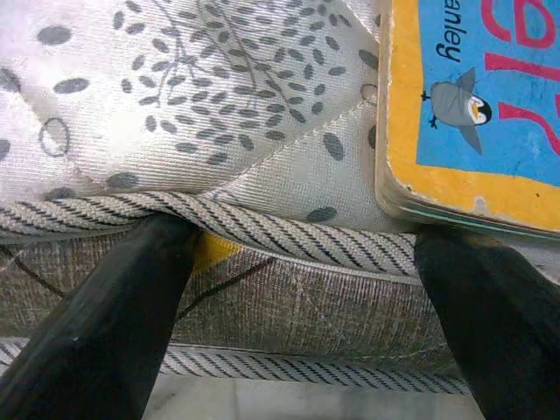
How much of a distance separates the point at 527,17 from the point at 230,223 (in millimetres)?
107

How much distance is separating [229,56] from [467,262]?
79mm

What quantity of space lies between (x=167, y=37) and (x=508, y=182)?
0.318 ft

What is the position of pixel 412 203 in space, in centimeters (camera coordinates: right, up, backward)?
(3.1, 0.1, -8.5)

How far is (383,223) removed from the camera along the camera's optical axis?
0.316 feet

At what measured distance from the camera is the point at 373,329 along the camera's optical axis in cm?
10.2

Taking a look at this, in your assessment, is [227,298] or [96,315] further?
[227,298]

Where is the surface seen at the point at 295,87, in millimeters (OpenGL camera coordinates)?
(3, 34, -100)

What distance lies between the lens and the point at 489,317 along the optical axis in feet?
0.225

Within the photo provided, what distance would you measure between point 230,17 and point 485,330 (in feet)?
0.332

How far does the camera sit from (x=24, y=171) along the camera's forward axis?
88mm

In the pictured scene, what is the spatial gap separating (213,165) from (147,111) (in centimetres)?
2.2

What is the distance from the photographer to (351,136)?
9.8 centimetres

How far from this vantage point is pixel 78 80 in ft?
0.308

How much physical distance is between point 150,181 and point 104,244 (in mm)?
20

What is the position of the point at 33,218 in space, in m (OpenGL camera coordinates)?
(-0.059, -0.002, -0.083)

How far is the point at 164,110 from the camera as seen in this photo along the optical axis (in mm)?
91

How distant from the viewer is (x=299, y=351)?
0.108 metres

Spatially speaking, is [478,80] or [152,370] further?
[478,80]

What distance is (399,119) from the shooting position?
3.49 inches

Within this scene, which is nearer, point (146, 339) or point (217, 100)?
point (146, 339)
